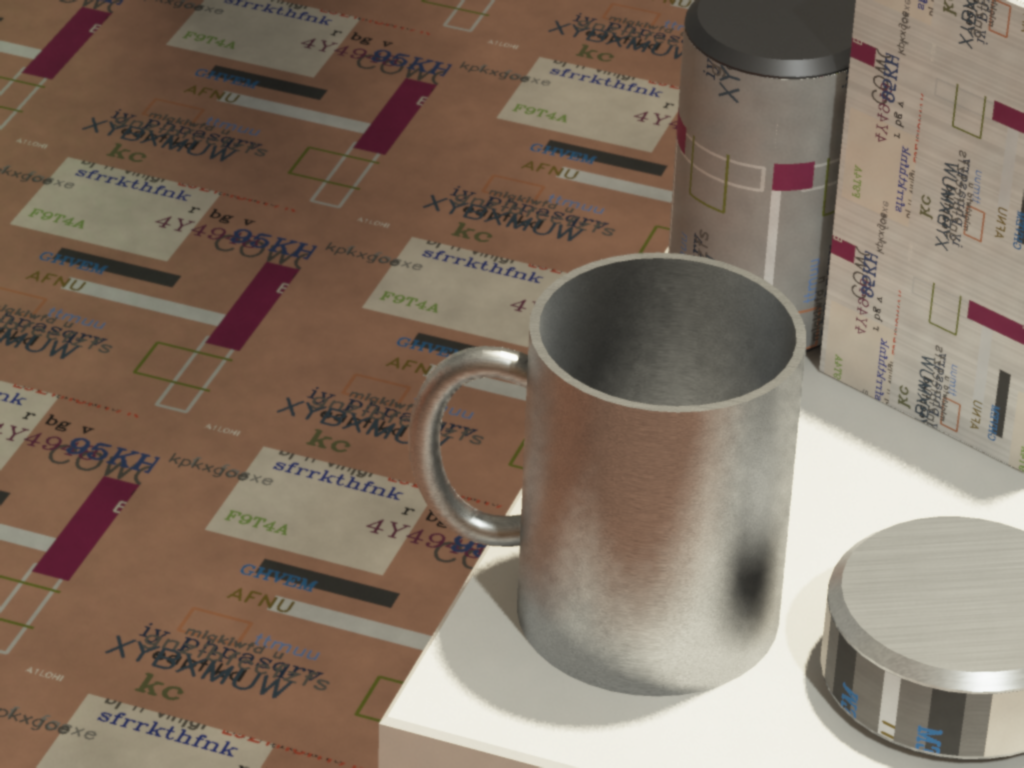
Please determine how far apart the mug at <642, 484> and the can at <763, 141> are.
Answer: Around 0.18 m.
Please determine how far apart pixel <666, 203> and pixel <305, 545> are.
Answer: Around 0.50 m.
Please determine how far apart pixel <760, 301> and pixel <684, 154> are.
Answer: Around 0.14 m.
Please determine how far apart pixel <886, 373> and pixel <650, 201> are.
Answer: Around 1.61 m.
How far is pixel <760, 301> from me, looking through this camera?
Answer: Around 1.19 m.
